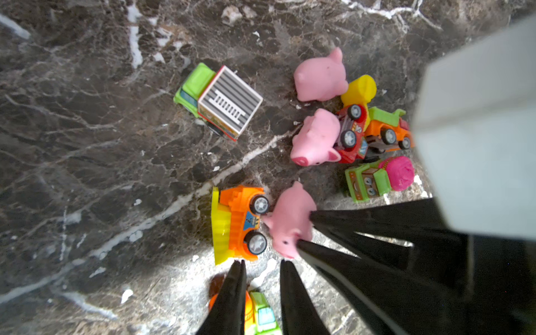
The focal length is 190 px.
Prompt: Is the pink pig near (289, 224) less than 20 mm from where the fingers end? True or false?
Response: False

Prompt: Is the green car near (187, 97) beyond where the jaws end up after a 100 mm advance along their pointing direction? True or false?
Response: False

Prompt: Up or down relative to the camera picture to get the arm pointing at the green car near (187, 97)?
Response: Up

Prompt: Does the green car near (187, 97) lie on the left-hand or right-hand side of the gripper?
Response: Left

